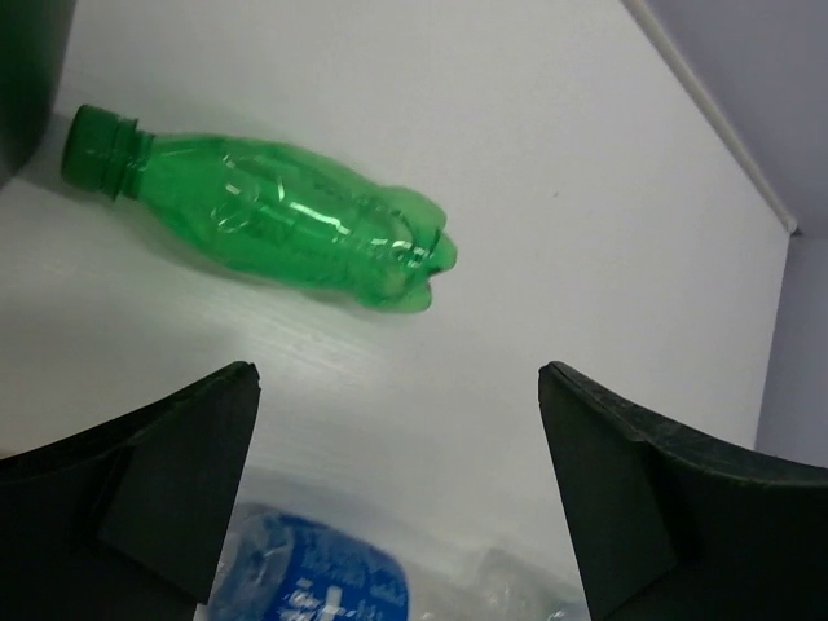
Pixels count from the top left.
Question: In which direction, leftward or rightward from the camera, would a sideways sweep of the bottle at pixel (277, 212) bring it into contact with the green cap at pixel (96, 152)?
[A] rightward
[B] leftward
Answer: [B]

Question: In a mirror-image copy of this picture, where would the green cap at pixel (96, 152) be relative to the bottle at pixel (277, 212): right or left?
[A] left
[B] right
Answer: [B]

